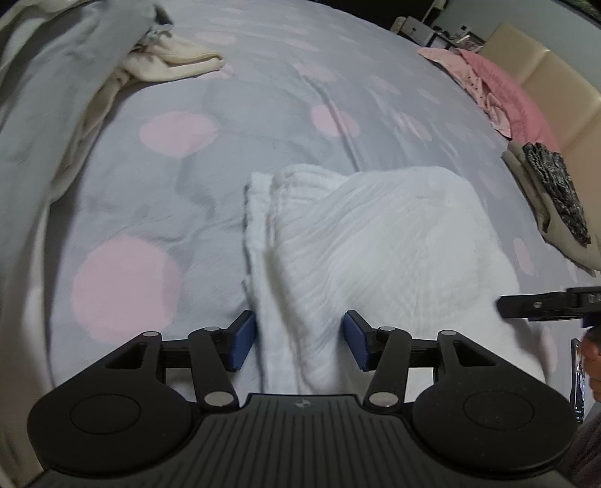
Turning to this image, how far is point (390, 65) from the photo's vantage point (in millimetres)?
591

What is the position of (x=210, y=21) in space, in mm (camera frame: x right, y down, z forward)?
(-190, -475, 406)

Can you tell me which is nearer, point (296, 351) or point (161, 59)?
point (296, 351)

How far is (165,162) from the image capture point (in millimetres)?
195

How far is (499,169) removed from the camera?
19.20 inches

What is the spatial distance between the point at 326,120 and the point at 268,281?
0.233 m

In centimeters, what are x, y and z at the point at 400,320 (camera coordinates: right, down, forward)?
(5.6, 3.9, 15.0)

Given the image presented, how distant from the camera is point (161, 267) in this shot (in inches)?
6.16

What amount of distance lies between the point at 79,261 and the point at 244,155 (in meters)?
0.156

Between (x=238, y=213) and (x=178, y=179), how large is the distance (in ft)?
0.180

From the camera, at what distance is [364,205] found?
0.570ft

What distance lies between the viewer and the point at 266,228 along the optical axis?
0.162 meters

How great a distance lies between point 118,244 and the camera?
152 millimetres

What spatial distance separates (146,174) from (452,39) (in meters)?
2.204

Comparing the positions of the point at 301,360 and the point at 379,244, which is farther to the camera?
the point at 379,244

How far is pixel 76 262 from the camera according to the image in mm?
134

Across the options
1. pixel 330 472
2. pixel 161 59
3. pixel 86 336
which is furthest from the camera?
pixel 161 59

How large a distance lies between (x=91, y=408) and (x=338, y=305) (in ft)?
0.389

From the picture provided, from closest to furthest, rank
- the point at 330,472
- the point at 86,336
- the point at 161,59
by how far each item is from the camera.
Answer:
the point at 330,472, the point at 86,336, the point at 161,59

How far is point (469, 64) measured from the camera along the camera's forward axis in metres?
0.853

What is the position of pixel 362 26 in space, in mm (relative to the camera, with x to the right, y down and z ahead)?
(246, -934, 862)

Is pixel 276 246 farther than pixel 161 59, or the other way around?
pixel 161 59

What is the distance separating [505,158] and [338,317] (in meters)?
0.677
